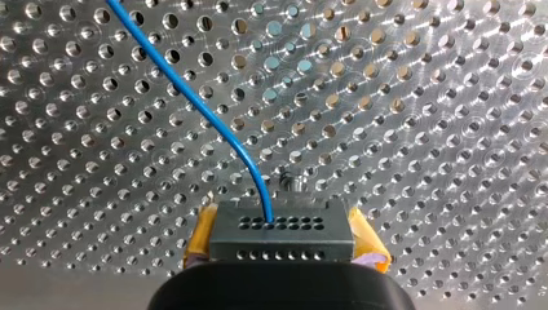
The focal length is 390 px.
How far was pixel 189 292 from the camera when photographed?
7.8cm

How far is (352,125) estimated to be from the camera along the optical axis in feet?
0.83

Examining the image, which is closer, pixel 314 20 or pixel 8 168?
pixel 314 20

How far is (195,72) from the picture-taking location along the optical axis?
0.24 metres

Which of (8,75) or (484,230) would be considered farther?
(484,230)

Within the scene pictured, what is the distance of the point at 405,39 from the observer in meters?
0.23

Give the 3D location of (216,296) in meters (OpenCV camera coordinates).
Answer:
(-0.012, 0.026, 0.077)

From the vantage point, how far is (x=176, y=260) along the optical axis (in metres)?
0.31

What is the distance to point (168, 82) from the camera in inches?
9.63

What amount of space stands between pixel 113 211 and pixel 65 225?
4.3 centimetres

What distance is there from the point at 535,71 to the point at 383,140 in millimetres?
96

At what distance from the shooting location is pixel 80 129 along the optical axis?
26.1 cm

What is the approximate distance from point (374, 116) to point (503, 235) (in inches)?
5.40

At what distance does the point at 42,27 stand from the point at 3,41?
1.12 inches

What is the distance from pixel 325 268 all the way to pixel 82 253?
0.29 metres

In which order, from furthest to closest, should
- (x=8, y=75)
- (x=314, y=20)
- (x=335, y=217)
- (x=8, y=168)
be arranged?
1. (x=8, y=168)
2. (x=8, y=75)
3. (x=314, y=20)
4. (x=335, y=217)

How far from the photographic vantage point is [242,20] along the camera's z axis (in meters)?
0.23

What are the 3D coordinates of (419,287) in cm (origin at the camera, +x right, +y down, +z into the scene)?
(11.4, 9.7, 31.1)

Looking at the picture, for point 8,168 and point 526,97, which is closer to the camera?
point 526,97

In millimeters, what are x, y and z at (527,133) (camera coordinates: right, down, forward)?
(162, -21, 250)

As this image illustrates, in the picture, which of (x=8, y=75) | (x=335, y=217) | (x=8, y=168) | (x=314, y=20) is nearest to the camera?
(x=335, y=217)

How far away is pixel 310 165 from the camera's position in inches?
10.51

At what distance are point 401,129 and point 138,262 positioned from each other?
0.22 meters
